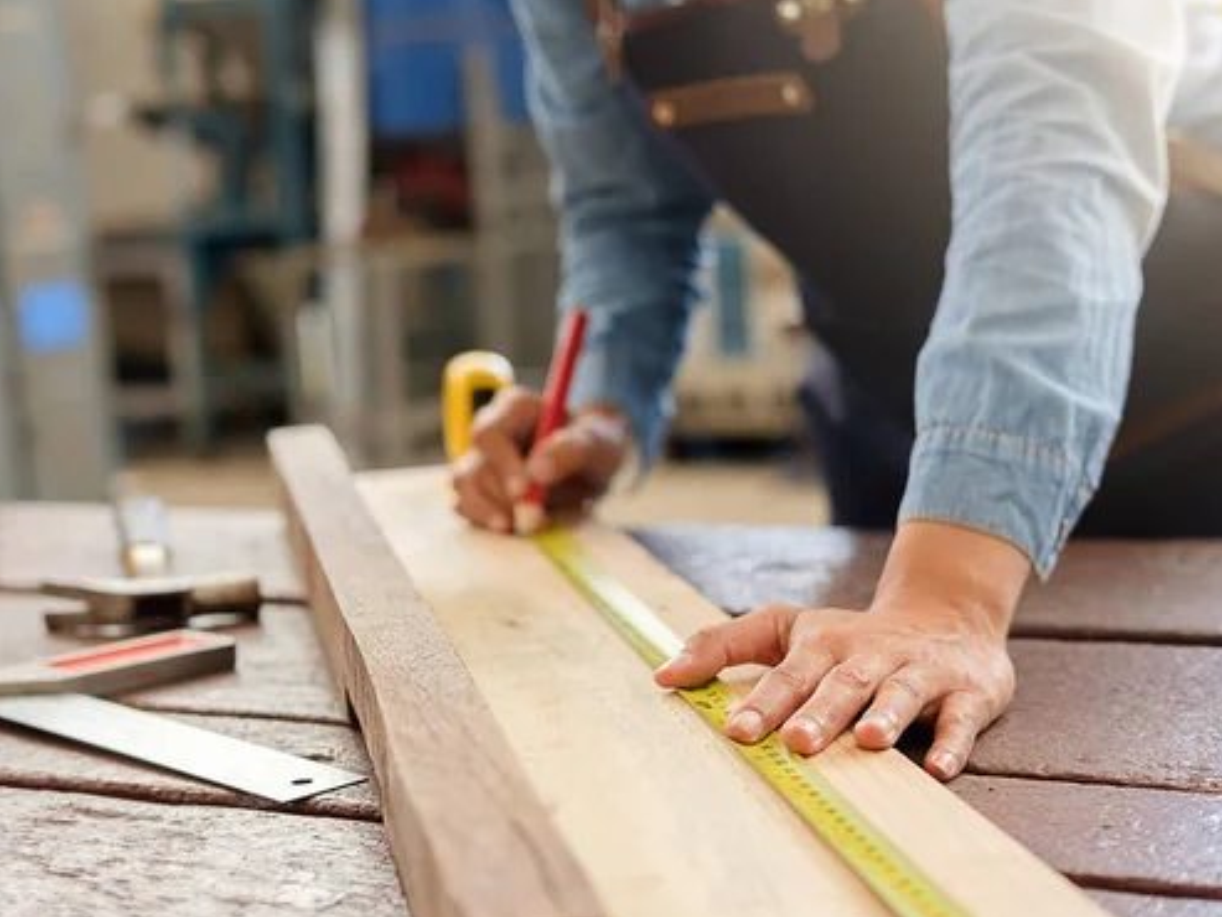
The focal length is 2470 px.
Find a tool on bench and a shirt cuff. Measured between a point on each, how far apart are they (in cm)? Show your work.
Tool on bench: pixel (105, 667), depth ≈ 139.6 cm
Shirt cuff: pixel (997, 489), depth ≈ 134.4 cm
Gap in the image plane ≈ 50.7 cm
Depth gap = 139.6 - 134.4 = 5.2 cm
Distance = sqrt(gap in the image plane^2 + depth gap^2) = sqrt(50.7^2 + 5.2^2) = 51.0 cm
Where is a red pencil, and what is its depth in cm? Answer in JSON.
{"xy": [551, 415], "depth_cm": 177.9}
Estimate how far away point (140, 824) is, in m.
1.211
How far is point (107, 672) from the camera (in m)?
1.390
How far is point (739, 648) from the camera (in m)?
1.321
